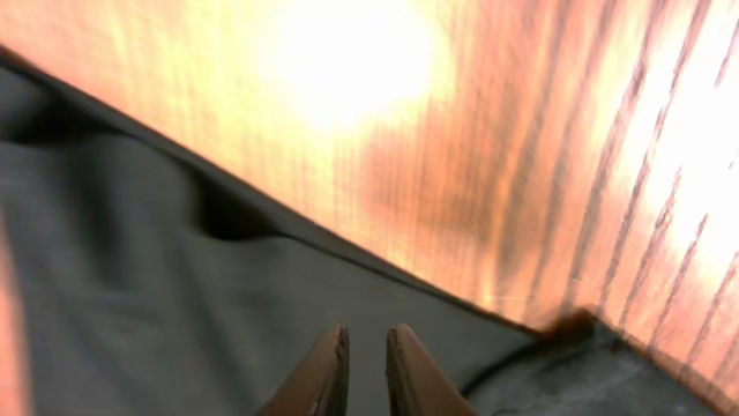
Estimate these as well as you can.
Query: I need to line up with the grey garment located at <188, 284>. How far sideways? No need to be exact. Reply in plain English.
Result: The horizontal offset in the image from the tool tip to the grey garment located at <188, 284> is 9 cm left.
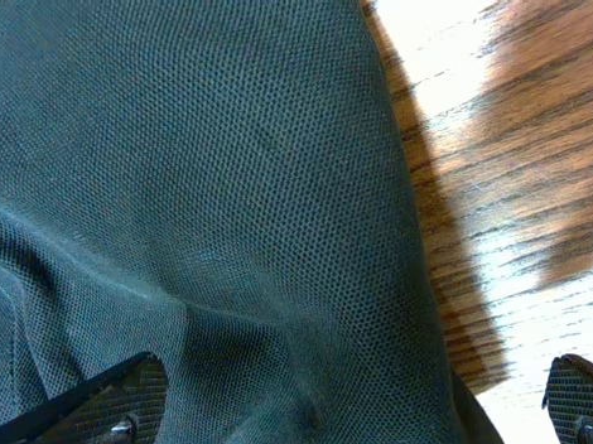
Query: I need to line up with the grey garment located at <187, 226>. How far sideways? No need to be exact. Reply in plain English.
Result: The horizontal offset in the image from the tool tip to the grey garment located at <187, 226> is 4 cm left.
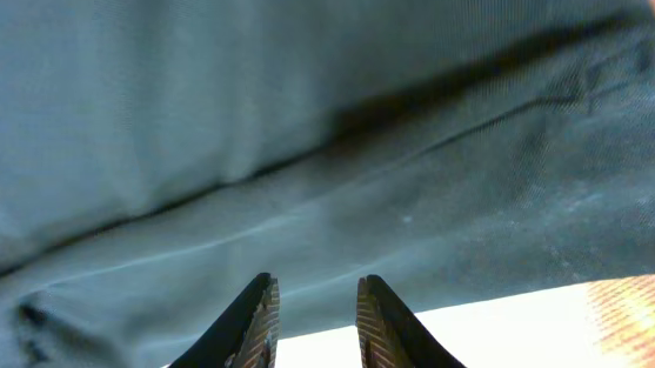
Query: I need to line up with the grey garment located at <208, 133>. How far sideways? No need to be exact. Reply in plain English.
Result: The horizontal offset in the image from the tool tip to the grey garment located at <208, 133> is 5 cm left.
